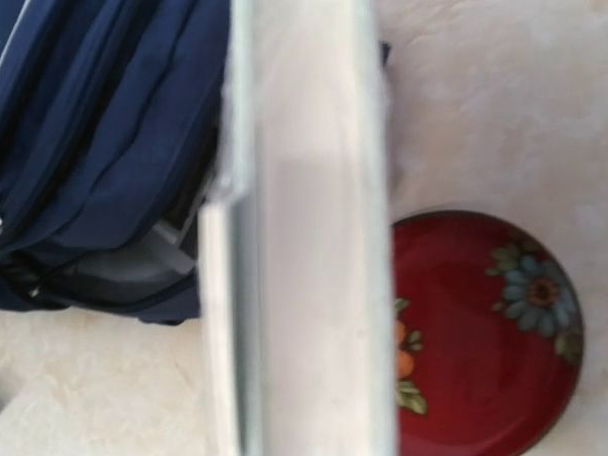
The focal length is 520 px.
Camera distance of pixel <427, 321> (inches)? 12 inches
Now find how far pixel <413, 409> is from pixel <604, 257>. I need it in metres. 0.15 metres
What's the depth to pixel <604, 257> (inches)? 12 inches
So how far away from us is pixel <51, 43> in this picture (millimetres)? 255 millimetres
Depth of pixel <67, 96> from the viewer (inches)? 10 inches
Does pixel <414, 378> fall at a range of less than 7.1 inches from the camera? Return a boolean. false
